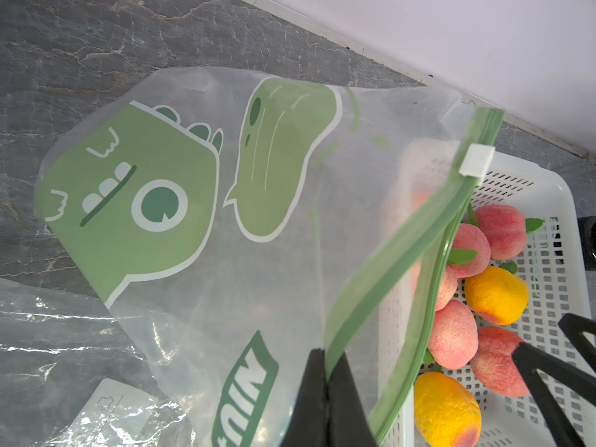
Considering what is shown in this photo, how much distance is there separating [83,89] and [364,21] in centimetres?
36.9

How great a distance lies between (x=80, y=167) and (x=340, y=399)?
1.038 ft

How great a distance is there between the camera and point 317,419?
0.064 metres

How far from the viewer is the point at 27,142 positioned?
0.857 feet

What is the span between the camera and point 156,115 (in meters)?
0.292

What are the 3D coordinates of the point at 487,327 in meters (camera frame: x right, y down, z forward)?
(0.253, 0.130, 0.314)

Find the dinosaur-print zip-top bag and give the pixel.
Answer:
[199,247]

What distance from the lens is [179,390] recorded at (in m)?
0.260

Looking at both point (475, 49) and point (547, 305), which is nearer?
point (547, 305)

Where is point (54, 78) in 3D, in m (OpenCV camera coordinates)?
(-0.245, -0.137, 0.275)

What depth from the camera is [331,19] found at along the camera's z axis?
0.372 metres

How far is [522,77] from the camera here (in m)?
0.386

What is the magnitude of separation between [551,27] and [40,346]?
0.680 m

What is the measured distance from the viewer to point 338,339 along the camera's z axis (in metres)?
0.078

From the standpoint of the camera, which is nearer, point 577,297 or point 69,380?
point 69,380

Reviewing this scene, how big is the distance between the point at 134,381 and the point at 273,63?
1.214 feet

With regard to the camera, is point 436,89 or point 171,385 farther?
point 436,89

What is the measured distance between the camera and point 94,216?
265 mm
